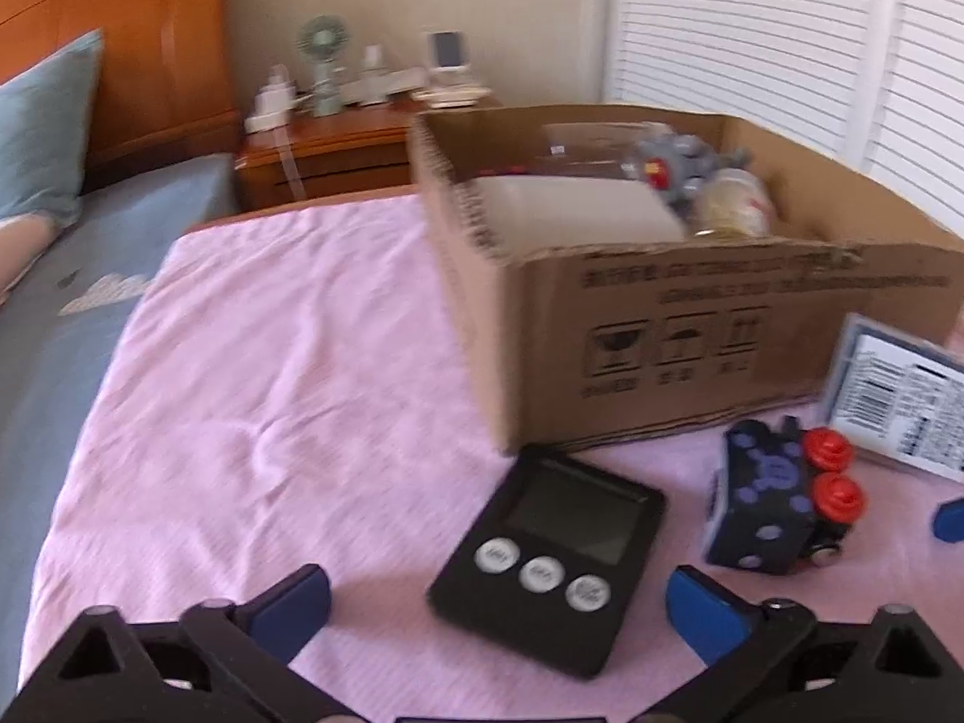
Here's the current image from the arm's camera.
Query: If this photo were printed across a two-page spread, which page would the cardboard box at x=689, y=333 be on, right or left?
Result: right
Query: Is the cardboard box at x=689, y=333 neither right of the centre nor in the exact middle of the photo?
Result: no
